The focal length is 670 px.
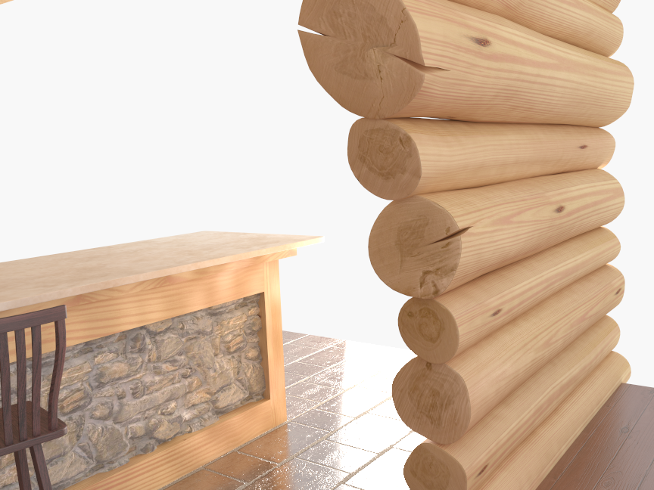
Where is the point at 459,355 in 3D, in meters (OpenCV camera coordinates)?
(0.62, 0.52, 3.13)

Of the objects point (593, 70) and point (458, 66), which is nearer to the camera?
point (458, 66)

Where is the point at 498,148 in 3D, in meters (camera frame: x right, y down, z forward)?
(0.87, -0.49, 3.39)

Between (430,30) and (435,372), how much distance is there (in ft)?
4.90

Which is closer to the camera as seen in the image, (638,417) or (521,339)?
(521,339)

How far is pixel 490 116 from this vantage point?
3.34m

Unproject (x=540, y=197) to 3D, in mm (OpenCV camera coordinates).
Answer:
(1179, -260, 3699)

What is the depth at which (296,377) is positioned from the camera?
5.55m

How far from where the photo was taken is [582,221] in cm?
429

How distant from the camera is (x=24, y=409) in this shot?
236 cm

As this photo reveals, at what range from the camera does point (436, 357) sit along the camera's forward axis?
2983 mm

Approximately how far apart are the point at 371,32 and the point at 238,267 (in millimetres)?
2015

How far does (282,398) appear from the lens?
4.60 metres

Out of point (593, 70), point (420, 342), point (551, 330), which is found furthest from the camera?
point (593, 70)

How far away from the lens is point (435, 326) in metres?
2.96

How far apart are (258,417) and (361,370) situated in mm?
1472

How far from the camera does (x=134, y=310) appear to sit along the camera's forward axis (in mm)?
3563

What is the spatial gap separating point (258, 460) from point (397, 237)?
73.7 inches

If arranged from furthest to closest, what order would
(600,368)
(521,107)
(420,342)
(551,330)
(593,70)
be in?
(600,368) > (593,70) > (551,330) > (521,107) > (420,342)

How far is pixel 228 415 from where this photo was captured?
4.25 metres

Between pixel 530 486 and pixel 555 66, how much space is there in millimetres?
2236

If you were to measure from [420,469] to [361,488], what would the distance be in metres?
0.60

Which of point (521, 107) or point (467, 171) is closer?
point (467, 171)
